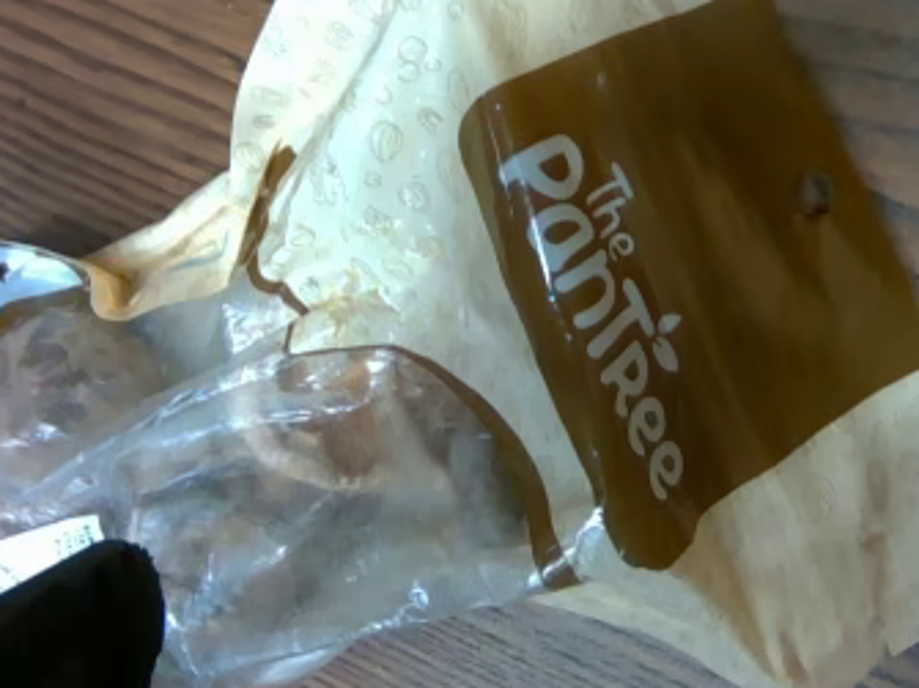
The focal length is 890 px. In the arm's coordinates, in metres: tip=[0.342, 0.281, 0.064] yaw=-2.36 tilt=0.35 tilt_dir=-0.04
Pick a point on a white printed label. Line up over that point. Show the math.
White printed label: at (31, 544)
Going straight down, the gripper lands at: (641, 486)
Error right in the picture ~ -0.119 m
Error up in the picture ~ -0.031 m
Picture right, in the arm's axes = (cos(yaw), sin(yaw)) = (cos(-2.36), sin(-2.36)) = (-0.710, -0.704)
Picture up, in the arm's axes = (-sin(yaw), cos(yaw)) = (0.704, -0.710)
Move = error right * picture right + error up * picture up = -0.119 * (-0.710, -0.704) + (-0.031) * (0.704, -0.710) = (0.063, 0.106) m
New position = tip + move = (0.342, 0.281) + (0.063, 0.106) = (0.405, 0.387) m
Distance to move = sqrt(0.063**2 + 0.106**2) = 0.123 m
Already lined up (within 0.02 m)? 0.123 >= 0.02, so no
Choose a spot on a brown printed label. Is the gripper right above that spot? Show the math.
Brown printed label: at (706, 280)
Going straight down, the gripper lands at: (641, 486)
Error right in the picture ~ 0.006 m
Error up in the picture ~ 0.026 m
Picture right, in the arm's axes = (cos(yaw), sin(yaw)) = (cos(-2.36), sin(-2.36)) = (-0.710, -0.704)
Picture up, in the arm's axes = (-sin(yaw), cos(yaw)) = (0.704, -0.710)
Move = error right * picture right + error up * picture up = 0.006 * (-0.710, -0.704) + 0.026 * (0.704, -0.710) = (0.014, -0.023) m
New position = tip + move = (0.342, 0.281) + (0.014, -0.023) = (0.356, 0.258) m
Distance to move = sqrt(0.014**2 + (-0.023)**2) = 0.027 m
Lined up (within 0.02 m)? 0.027 >= 0.02, so no
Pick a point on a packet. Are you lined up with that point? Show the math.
Packet: at (500, 360)
Going straight down, the gripper lands at: (641, 486)
Error right in the picture ~ -0.021 m
Error up in the picture ~ 0.015 m
Picture right, in the arm's axes = (cos(yaw), sin(yaw)) = (cos(-2.36), sin(-2.36)) = (-0.710, -0.704)
Picture up, in the arm's axes = (-sin(yaw), cos(yaw)) = (0.704, -0.710)
Move = error right * picture right + error up * picture up = -0.021 * (-0.710, -0.704) + 0.015 * (0.704, -0.710) = (0.025, 0.004) m
New position = tip + move = (0.342, 0.281) + (0.025, 0.004) = (0.367, 0.285) m
Distance to move = sqrt(0.025**2 + 0.004**2) = 0.025 m
Lined up (within 0.02 m)? 0.025 >= 0.02, so no
